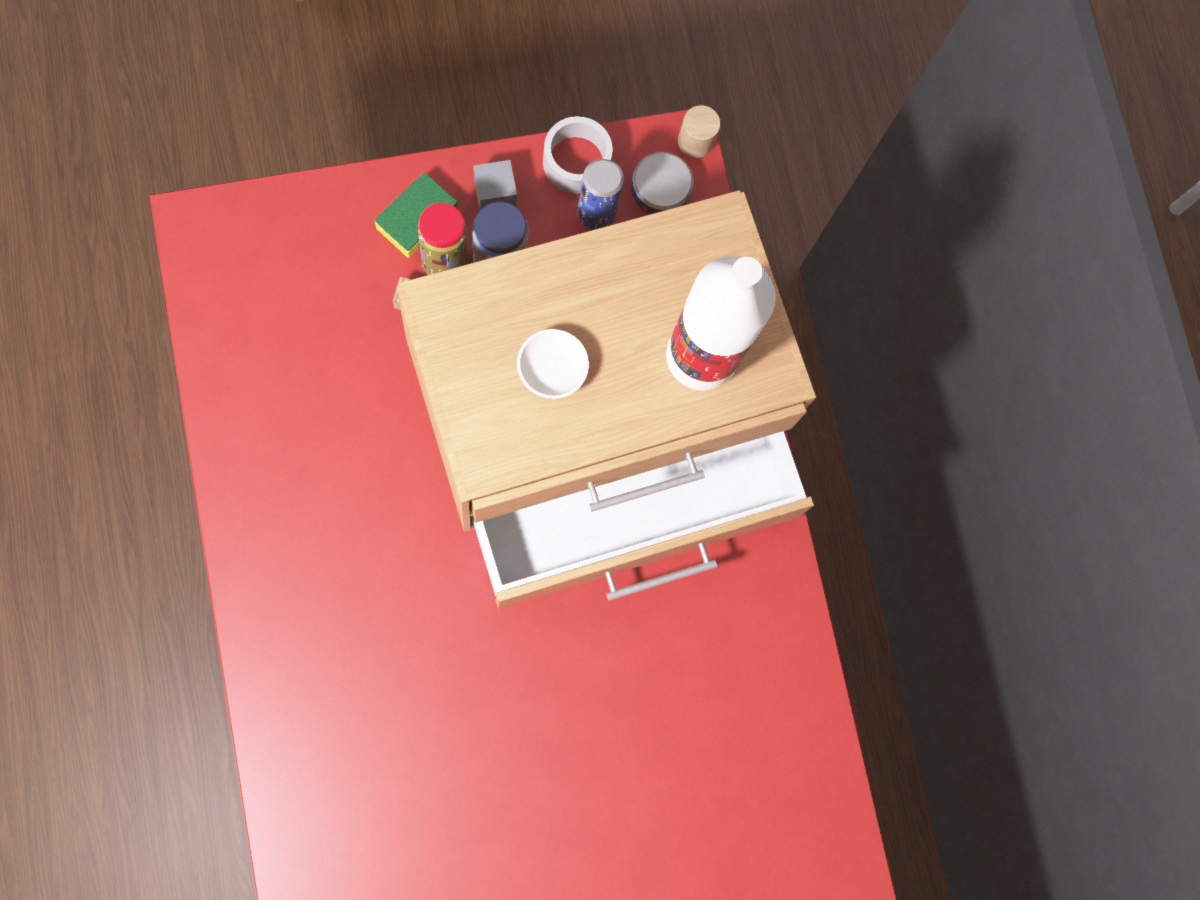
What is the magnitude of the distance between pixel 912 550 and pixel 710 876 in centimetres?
92.9

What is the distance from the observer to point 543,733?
1884 millimetres

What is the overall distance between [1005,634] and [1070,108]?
859 mm

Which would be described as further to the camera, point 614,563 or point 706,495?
point 706,495

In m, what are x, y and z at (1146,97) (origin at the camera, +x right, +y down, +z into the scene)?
(1.175, -0.758, 3.144)

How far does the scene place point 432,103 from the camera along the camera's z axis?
3.016m

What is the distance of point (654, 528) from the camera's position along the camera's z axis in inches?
76.33

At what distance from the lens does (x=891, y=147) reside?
234.0 cm

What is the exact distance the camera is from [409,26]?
3.047m

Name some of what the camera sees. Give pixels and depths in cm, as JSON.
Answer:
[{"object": "jar", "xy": [442, 238], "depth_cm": 185.7}, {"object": "block", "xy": [495, 183], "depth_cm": 198.1}]

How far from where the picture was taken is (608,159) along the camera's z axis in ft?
6.573

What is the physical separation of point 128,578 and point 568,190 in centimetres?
127.6

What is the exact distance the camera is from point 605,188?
1903mm

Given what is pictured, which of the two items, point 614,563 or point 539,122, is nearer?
point 614,563

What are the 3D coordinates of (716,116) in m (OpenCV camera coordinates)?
(0.160, -0.459, 2.014)

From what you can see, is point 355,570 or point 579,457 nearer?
point 579,457

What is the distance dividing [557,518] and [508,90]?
4.563 ft

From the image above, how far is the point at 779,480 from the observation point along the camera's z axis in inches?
77.14
